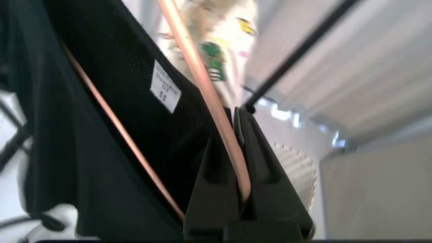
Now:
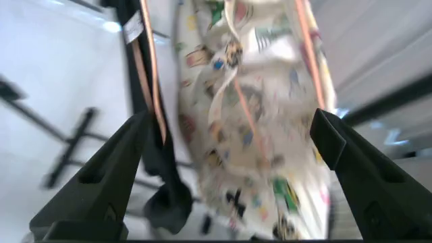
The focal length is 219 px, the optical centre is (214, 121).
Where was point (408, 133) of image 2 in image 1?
[342, 137]
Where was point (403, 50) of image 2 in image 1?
[332, 62]
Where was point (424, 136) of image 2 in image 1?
[354, 137]
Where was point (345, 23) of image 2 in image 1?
[288, 36]
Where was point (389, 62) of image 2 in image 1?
[323, 72]
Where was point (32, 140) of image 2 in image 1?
out of view
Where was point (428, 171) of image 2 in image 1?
[357, 162]
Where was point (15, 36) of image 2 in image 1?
out of view
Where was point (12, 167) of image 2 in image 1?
out of view
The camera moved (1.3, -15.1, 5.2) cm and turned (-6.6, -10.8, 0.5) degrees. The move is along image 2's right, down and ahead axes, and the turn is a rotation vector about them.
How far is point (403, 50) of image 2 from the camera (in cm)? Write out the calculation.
Same point in image 1: (332, 62)
Lens distortion: small
With the camera's turn undone = (332, 62) rotated by (6.6, 10.8, -0.5) degrees = (398, 22)
Parallax in y = 22 - 50 = -28 px
Pixels from centre = 22 - 121 = -99 px
Depth = (focal length · move down - pixels from centre · move ahead) / parallax = (219 · (-15.1) - (-99) · 5.2) / (-28) = (-3306.9 - (-514.8)) / (-28) = -2792.1 / (-28) = 99.7 cm
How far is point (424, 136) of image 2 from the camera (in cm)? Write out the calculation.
Same point in image 1: (354, 137)
Lens distortion: too large to triangulate
Depth by eye ≈ 131.4 cm
